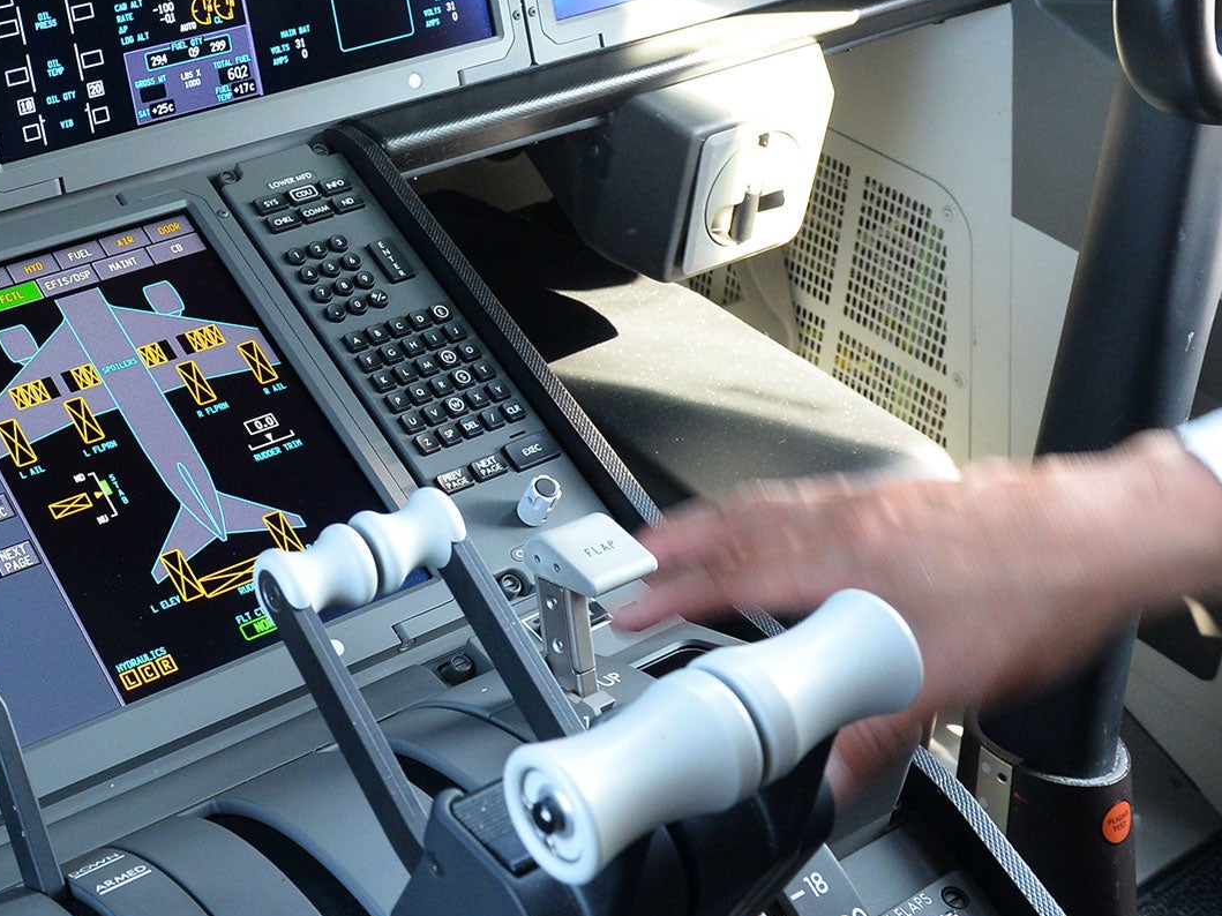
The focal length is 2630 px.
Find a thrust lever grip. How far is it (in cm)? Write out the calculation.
Position in the image: (709, 736)
Edge pixels: (520, 835), (912, 632)
Size in pixels = sqrt((912 - 520)^2 + (835 - 632)^2) = 441 px
Physical size: about 11.7 cm
Distance = focal length * physical size / size in pixels = 2630 * 11.7 / 441 = 69.8 cm
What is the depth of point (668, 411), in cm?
133.6
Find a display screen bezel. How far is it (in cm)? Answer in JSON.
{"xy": [47, 759], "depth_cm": 105.4}
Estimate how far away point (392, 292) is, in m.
1.23
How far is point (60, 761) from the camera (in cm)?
105.6
